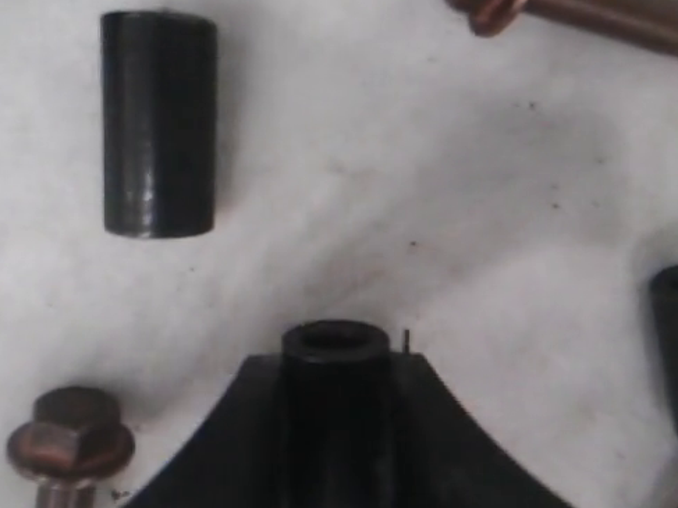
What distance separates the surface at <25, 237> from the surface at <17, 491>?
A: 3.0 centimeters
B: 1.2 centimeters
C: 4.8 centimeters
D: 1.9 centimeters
C
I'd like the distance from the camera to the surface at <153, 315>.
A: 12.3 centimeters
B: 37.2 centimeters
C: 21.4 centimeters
A
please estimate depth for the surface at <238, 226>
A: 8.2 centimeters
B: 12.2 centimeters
B
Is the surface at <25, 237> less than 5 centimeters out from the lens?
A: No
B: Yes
A
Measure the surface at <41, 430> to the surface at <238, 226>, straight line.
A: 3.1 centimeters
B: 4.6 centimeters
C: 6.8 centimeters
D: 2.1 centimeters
B
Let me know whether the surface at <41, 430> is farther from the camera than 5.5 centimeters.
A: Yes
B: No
A
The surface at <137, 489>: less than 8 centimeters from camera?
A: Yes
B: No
B
